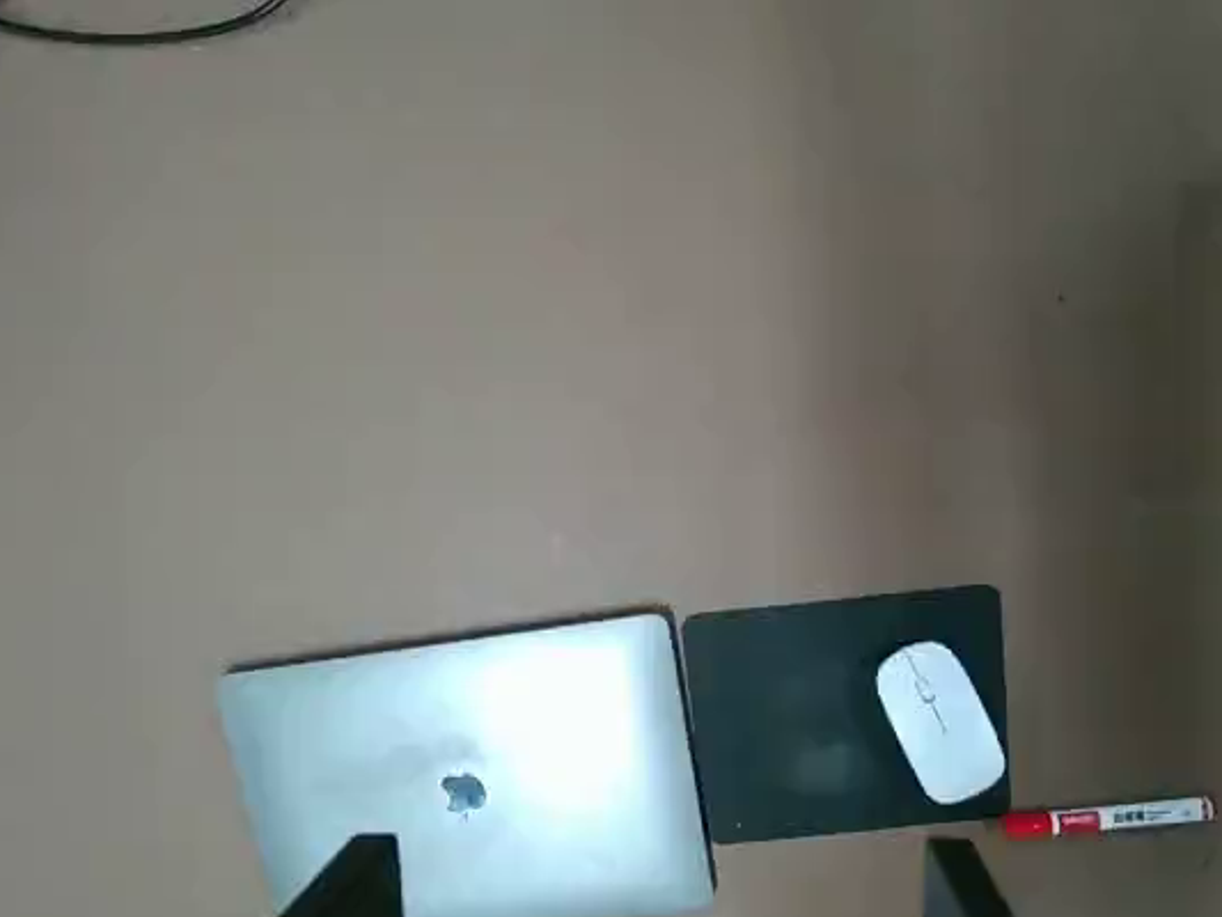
<question>Looking at this photo directly, which side of the picture is the white rounded mouse on, left or right?</question>
<answer>Right.</answer>
<question>If the silver-grey laptop slides right in the image, does the sideways gap between it and the white rounded mouse get smaller?</question>
<answer>Yes.</answer>
